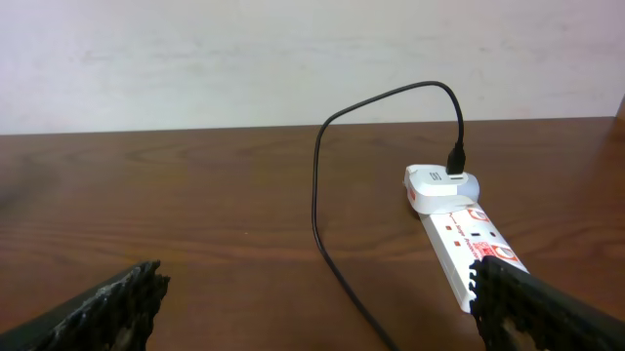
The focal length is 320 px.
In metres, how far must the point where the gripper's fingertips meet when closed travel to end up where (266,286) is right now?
0.217

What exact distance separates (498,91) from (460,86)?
0.073 metres

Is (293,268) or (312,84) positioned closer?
(293,268)

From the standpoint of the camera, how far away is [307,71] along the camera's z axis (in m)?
0.566

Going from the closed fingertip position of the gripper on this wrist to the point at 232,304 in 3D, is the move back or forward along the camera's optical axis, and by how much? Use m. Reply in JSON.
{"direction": "forward", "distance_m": 0.186}

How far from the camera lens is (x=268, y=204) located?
15.97 inches

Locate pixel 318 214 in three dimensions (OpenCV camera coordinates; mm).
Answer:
(11, 48, 382)

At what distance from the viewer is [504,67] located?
1.834 ft

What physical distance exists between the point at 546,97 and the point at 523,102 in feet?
0.131

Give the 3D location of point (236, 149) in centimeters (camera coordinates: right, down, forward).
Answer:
(-12.5, -4.2, 54.4)

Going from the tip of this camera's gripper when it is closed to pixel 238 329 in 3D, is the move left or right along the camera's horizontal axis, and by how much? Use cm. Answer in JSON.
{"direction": "left", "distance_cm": 5.8}

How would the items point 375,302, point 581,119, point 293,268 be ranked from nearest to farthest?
point 375,302 < point 293,268 < point 581,119

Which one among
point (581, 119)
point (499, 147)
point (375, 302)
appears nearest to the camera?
point (375, 302)

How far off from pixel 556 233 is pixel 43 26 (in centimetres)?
80.3

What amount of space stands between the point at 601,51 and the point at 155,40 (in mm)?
769

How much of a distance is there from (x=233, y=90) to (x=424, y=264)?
446mm

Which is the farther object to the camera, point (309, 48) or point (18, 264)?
point (309, 48)

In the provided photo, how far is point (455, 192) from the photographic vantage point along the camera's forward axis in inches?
12.71

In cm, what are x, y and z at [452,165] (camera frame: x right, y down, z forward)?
(15.3, -0.9, 33.8)

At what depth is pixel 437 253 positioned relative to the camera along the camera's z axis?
0.316 meters

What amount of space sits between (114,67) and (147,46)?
0.078 meters

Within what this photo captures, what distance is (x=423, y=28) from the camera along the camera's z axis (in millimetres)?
527

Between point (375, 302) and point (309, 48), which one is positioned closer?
point (375, 302)

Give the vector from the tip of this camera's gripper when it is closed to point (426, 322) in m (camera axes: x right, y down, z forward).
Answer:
(0.095, 0.086, 0.161)

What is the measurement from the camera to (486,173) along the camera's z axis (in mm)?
440

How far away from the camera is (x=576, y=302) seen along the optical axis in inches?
2.63

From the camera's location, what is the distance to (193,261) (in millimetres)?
328
